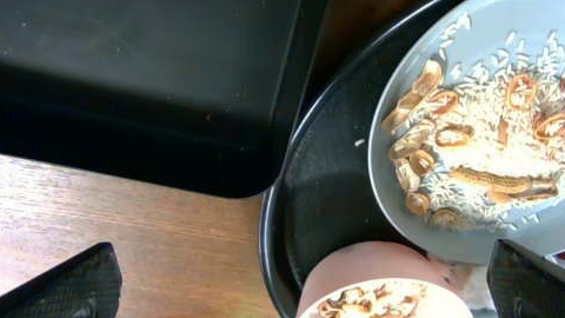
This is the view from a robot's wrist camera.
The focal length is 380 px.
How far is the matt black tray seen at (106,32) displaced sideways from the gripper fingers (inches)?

4.2 in left.

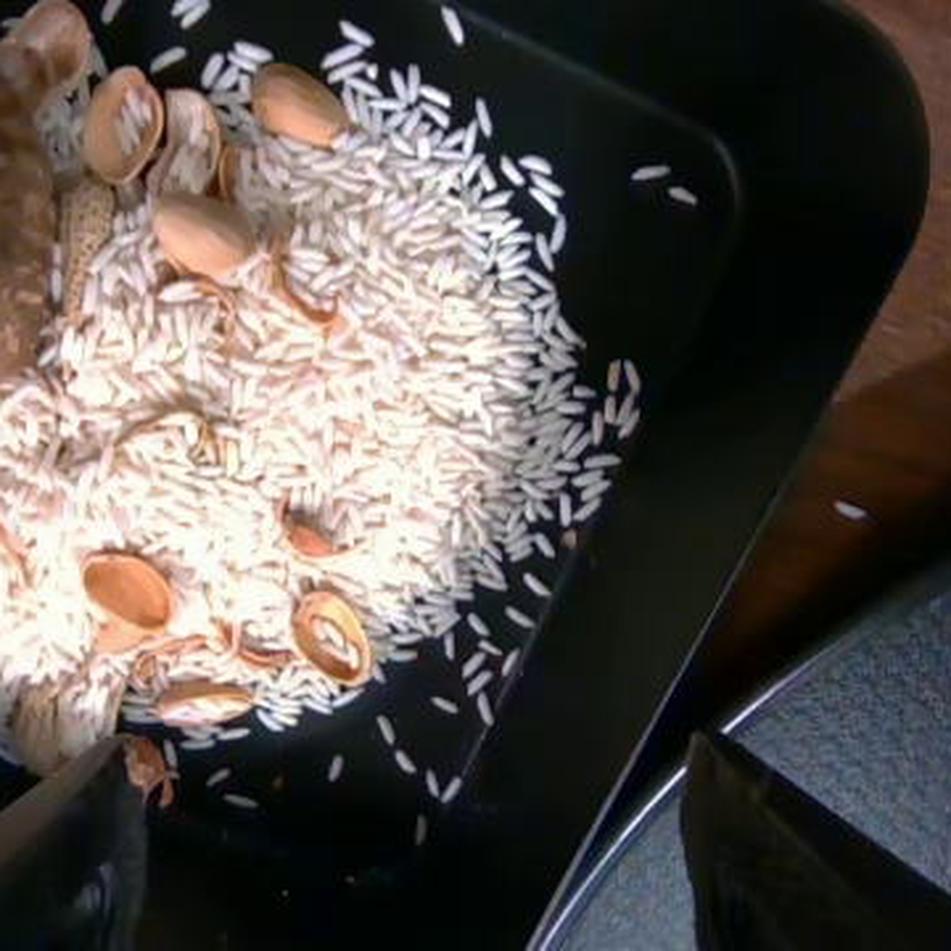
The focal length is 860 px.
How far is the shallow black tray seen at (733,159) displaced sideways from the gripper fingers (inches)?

2.2 in right.

